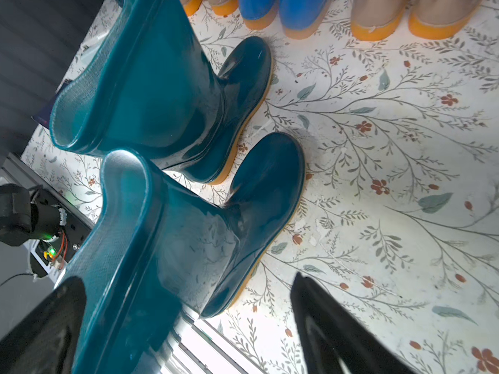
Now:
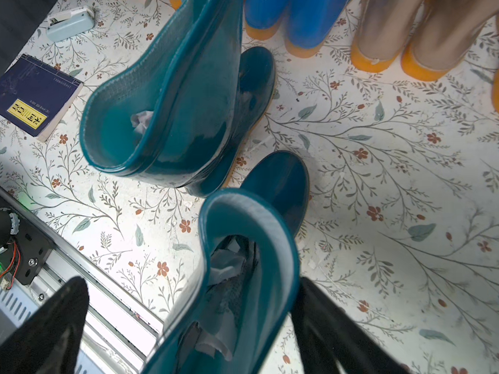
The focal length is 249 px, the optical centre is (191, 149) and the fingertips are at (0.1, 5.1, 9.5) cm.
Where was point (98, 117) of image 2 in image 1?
[65, 115]
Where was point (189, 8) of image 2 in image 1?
[122, 21]
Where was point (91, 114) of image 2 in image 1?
[59, 113]
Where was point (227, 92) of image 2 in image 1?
[185, 85]
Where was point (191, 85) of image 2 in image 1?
[131, 81]
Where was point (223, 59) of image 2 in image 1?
[164, 58]
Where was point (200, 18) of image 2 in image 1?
[126, 25]
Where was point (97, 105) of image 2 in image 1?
[64, 105]
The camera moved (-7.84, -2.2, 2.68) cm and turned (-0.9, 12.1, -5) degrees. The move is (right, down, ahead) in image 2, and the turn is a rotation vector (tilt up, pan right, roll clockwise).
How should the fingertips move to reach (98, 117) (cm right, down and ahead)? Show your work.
In image 1: (65, 115)
Lens distortion: small
Without the rotation = (65, 115) rotated by (0.9, -12.1, 5) degrees = (-6, 91)
Disparity in x = -6 − 98 = -104 px
Pixels from centre = -6 − 191 = -197 px
Depth = (focal length × move right − pixels from centre × move ahead) ÷ disparity = (249 × (-7.84) − (-197) × 2.68) ÷ (-104) = (-1952.16 − (-527.96)) ÷ (-104) = -1424.2 ÷ (-104) = 13.7 cm
Right of the camera ≈ -5.1 cm
Down from the camera ≈ -1.6 cm
From the fingertips = (right, down, depth) − fingertips = (-5.1, -1.6, 13.7) − (0.1, 5.1, 9.5) = (-5.2, -6.7, 4.2) cm
Would closing now pinch that exact spot? no
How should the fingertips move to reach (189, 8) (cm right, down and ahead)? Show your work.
In image 1: (122, 21)
Lens distortion: small
Without the rotation = (122, 21) rotated by (0.9, -12.1, 5) degrees = (73, -3)
Disparity in x = 73 − 189 = -116 px
Pixels from centre = 73 − 191 = -118 px
Depth = (focal length × move right − pixels from centre × move ahead) ÷ disparity = (249 × (-7.84) − (-118) × 2.68) ÷ (-116) = (-1952.16 − (-316.24)) ÷ (-116) = -1635.92 ÷ (-116) = 14.1 cm
Right of the camera ≈ -0.1 cm
Down from the camera ≈ -7.4 cm
From the fingertips = (right, down, depth) − fingertips = (-0.1, -7.4, 14.1) − (0.1, 5.1, 9.5) = (-0.2, -12.5, 4.6) cm
Would closing now pinch that exact spot? no
